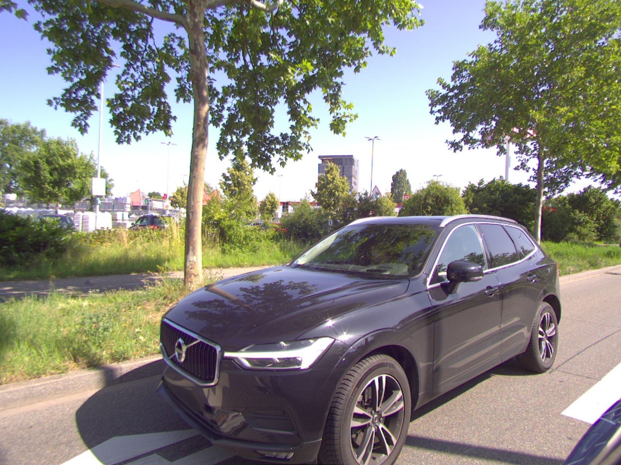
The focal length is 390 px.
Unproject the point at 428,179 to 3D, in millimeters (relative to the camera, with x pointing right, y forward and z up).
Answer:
(6952, 22871, 2989)

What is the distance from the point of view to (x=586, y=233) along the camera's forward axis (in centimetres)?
4366

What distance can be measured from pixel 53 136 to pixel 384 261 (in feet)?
108

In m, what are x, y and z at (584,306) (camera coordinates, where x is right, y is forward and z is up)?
(5.43, 7.79, -1.41)

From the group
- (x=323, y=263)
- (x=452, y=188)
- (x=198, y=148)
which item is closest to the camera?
(x=323, y=263)

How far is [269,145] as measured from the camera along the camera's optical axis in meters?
8.70

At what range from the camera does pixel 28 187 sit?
92.6 ft

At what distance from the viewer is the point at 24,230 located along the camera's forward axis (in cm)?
1039

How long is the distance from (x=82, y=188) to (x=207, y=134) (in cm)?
2794

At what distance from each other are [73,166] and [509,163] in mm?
73331

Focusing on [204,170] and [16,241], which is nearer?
[204,170]

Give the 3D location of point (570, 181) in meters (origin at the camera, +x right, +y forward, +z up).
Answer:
(18.07, 27.20, 3.45)

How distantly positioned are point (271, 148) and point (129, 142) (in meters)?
3.40

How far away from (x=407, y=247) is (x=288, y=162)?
5.35 m

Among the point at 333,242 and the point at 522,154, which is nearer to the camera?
the point at 333,242

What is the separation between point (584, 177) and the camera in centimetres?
2705

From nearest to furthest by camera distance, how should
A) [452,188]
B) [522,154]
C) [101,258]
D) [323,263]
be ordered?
1. [323,263]
2. [101,258]
3. [522,154]
4. [452,188]

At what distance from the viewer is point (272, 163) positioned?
9.11 meters

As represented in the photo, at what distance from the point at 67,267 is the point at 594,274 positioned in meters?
16.9

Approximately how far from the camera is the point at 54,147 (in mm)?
27603

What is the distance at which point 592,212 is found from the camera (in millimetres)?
44973

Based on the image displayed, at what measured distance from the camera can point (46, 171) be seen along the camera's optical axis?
91.3 ft

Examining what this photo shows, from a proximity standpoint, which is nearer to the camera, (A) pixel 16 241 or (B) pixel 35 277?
(B) pixel 35 277
